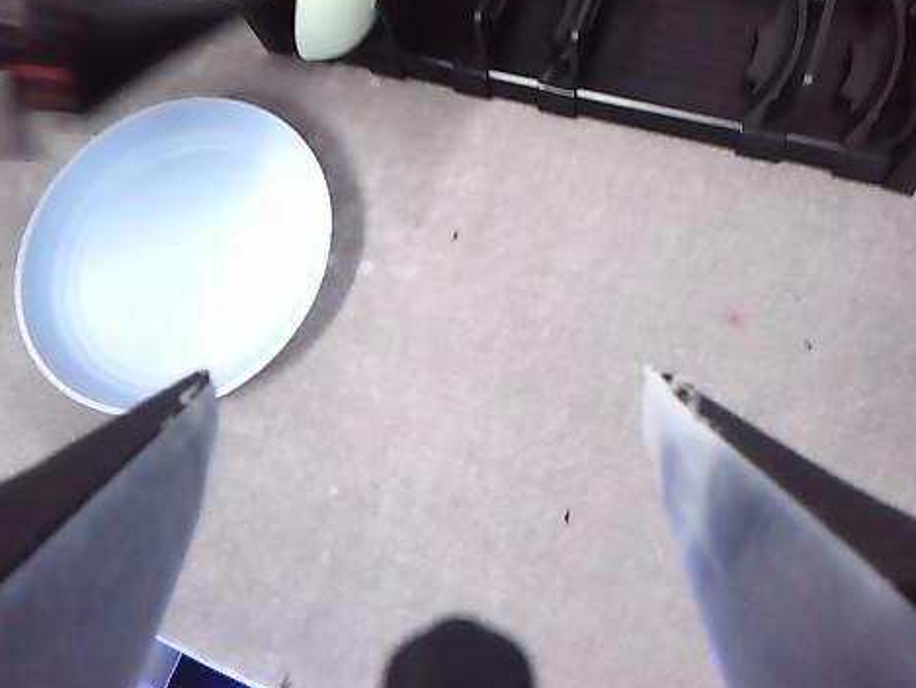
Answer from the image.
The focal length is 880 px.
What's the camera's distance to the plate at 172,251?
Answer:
543 mm
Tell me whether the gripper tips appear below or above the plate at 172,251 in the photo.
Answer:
below
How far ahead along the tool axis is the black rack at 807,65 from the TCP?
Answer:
334 mm
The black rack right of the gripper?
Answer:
yes
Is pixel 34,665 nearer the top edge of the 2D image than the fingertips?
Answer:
no
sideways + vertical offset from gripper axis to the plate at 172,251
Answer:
168 mm left, 140 mm down
